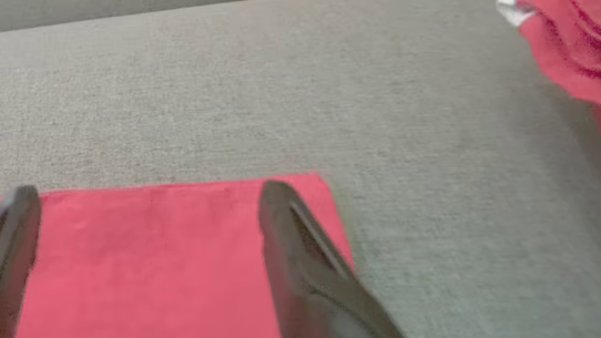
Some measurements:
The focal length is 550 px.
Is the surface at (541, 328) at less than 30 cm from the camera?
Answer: Yes
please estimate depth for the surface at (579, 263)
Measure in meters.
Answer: About 0.201 m
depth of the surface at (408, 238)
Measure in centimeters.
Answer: About 19.9 cm
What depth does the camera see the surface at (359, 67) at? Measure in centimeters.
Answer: About 27.6 cm
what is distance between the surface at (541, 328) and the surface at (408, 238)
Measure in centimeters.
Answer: About 4.4 cm
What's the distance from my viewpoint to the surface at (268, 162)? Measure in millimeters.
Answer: About 219 mm
